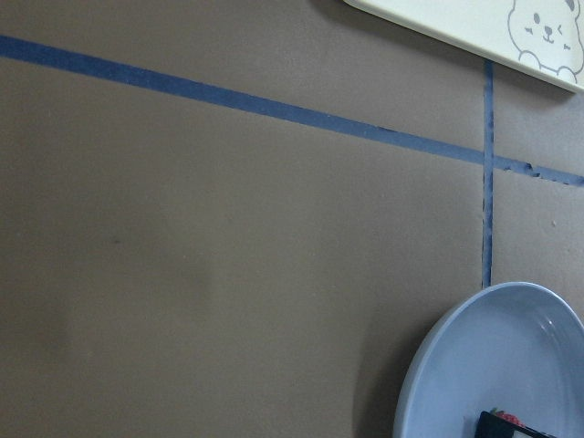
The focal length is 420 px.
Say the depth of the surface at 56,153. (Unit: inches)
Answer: 7.6
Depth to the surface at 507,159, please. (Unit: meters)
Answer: 0.330
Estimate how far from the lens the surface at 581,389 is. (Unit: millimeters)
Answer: 330
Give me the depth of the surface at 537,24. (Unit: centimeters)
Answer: 35.4
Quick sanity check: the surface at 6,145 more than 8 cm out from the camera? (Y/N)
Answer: Y
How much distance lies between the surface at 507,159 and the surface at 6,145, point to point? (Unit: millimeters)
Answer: 327
